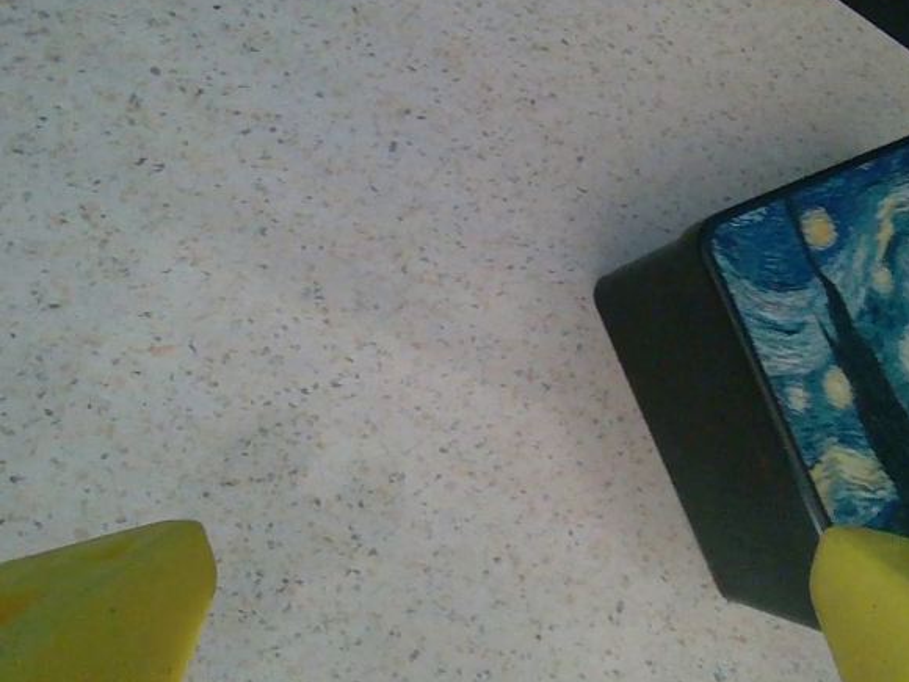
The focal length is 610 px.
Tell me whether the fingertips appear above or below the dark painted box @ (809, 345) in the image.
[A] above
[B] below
B
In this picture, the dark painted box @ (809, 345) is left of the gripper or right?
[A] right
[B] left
A
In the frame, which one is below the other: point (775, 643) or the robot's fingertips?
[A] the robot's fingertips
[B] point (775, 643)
B
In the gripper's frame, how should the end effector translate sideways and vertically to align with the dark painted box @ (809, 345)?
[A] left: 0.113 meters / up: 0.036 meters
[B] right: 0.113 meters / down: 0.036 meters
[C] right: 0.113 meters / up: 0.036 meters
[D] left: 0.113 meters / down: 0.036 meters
B
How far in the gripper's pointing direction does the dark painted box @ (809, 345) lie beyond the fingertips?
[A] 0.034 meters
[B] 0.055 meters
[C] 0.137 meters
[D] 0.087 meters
C
